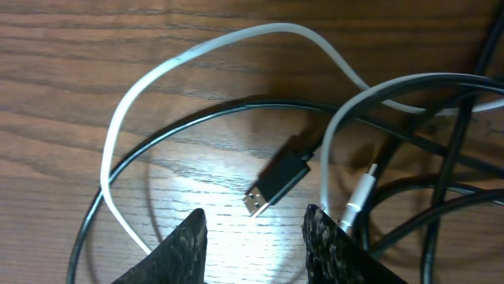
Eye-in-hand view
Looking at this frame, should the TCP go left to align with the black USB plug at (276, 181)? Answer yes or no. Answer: No
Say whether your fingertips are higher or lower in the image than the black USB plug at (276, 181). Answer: Lower
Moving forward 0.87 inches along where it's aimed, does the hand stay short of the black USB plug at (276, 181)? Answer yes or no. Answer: Yes
